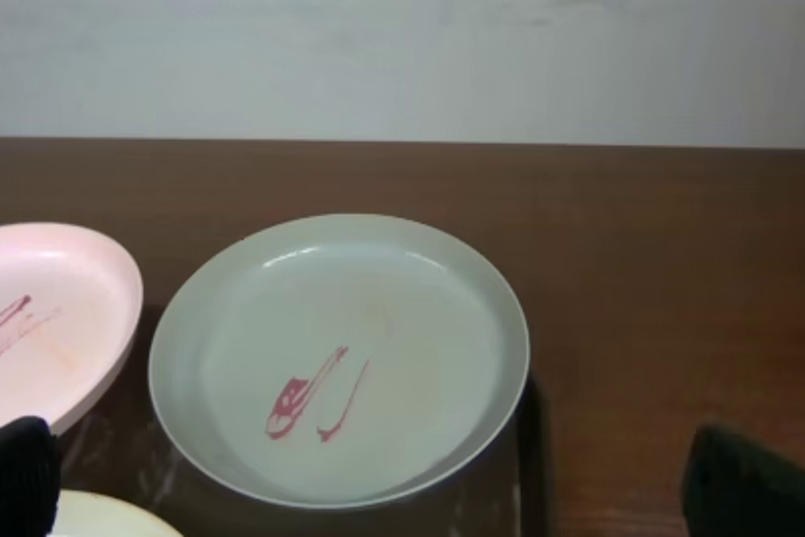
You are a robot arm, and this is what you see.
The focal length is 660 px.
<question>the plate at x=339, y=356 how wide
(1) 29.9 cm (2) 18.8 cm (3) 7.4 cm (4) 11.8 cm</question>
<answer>(2) 18.8 cm</answer>
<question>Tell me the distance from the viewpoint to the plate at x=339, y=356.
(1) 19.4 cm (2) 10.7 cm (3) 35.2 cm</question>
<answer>(3) 35.2 cm</answer>
